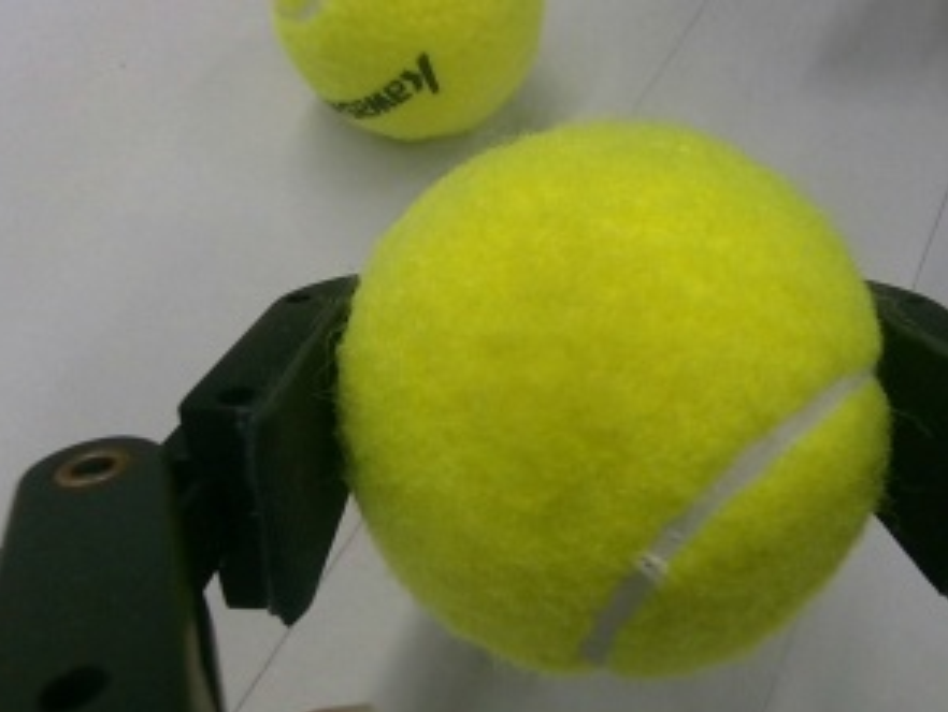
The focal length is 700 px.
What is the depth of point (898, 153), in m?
0.211
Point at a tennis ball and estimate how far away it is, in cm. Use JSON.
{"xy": [614, 410], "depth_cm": 7.2}
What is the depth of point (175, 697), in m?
0.049
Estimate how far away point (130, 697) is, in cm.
4.9
